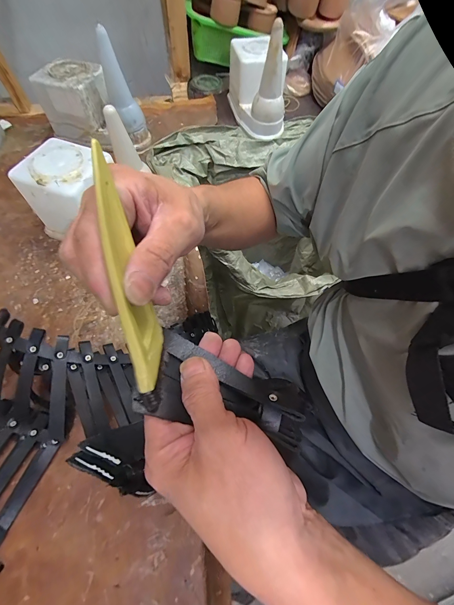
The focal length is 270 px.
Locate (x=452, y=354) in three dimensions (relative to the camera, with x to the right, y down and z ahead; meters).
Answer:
(0.155, 0.036, 0.187)

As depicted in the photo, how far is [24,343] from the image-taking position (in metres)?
0.29

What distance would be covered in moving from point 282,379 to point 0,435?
37.5cm

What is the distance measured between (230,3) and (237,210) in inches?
24.35

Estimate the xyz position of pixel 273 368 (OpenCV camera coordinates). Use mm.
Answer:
(77, 109, 448)

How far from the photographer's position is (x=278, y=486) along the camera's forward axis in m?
0.13

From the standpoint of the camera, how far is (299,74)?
0.69m

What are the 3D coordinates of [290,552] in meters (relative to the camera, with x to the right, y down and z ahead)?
(0.027, 0.108, 0.118)

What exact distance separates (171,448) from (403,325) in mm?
206

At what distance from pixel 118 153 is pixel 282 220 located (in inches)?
11.52

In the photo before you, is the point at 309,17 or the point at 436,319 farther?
the point at 309,17

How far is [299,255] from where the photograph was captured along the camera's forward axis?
74.6 cm

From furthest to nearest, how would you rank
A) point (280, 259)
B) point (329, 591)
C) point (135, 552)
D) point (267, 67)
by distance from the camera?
point (280, 259), point (267, 67), point (135, 552), point (329, 591)

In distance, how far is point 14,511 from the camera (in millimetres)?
286

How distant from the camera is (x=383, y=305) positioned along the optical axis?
0.853ft

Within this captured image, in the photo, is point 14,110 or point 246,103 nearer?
point 246,103

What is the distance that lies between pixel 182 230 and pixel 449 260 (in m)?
0.18

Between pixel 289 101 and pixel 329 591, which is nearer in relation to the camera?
pixel 329 591

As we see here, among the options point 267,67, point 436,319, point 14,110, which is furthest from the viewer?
point 14,110

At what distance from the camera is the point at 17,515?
0.936 ft

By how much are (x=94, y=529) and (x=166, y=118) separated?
0.75 metres

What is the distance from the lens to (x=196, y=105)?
0.66 metres

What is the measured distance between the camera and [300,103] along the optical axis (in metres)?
0.67
